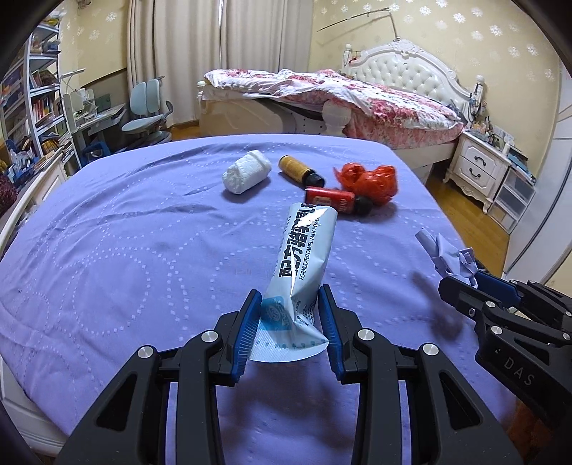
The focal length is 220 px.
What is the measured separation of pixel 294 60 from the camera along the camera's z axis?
2394 mm

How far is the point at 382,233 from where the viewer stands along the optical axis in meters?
0.209

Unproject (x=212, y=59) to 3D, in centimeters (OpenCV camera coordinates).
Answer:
(-92.0, -220.0, 187.4)

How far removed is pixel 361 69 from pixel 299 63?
0.963 meters

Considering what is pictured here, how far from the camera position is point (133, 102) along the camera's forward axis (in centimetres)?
153.6

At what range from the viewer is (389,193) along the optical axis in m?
0.217

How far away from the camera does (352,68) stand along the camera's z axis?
2.199m

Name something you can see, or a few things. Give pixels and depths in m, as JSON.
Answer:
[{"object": "milk-powder sachet", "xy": [304, 264], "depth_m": 0.112}]

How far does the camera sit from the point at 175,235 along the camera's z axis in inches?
7.85

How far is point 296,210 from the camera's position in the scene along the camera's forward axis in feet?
0.442

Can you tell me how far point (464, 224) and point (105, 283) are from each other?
5.968 feet

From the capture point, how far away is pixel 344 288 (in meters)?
0.164

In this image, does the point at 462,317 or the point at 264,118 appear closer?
the point at 462,317

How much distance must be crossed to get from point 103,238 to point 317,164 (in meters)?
0.309

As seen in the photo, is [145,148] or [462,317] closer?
[462,317]

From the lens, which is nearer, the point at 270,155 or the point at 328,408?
the point at 328,408

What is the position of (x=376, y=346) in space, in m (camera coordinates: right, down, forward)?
(0.031, 0.037, 0.066)

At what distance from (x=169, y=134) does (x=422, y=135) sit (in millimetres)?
2293
